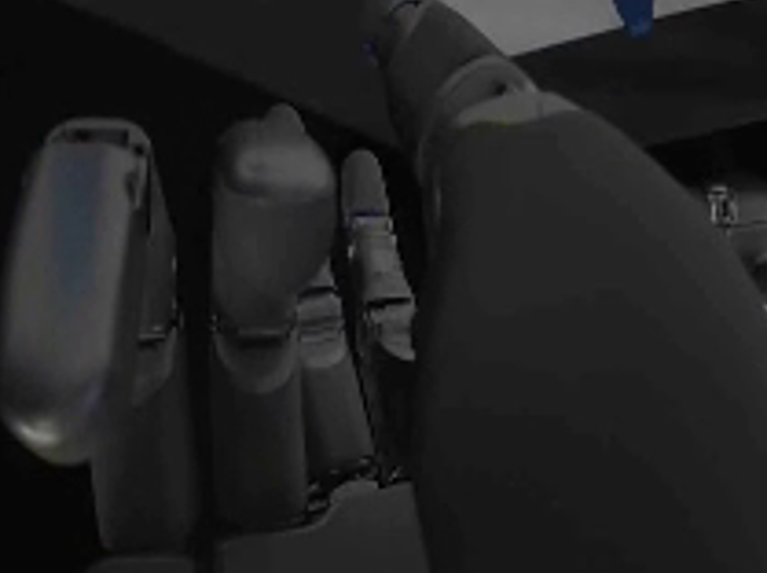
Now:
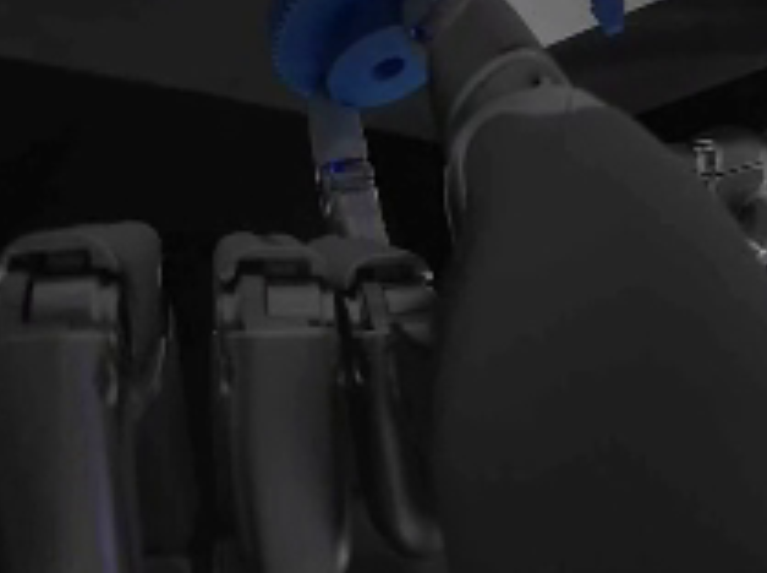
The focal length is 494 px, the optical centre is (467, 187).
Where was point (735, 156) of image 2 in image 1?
[749, 209]
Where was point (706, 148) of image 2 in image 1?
[719, 196]
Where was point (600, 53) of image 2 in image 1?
[598, 70]
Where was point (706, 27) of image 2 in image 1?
[714, 60]
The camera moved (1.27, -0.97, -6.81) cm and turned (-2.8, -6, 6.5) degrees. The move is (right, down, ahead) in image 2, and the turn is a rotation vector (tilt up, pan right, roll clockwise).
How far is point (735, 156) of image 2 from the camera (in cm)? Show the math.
Match in image 1: (749, 209)
Lens distortion: too large to triangulate
Depth: about 34.9 cm
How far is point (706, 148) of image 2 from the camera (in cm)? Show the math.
Match in image 1: (719, 196)
Lens distortion: too large to triangulate
Depth: about 34.1 cm
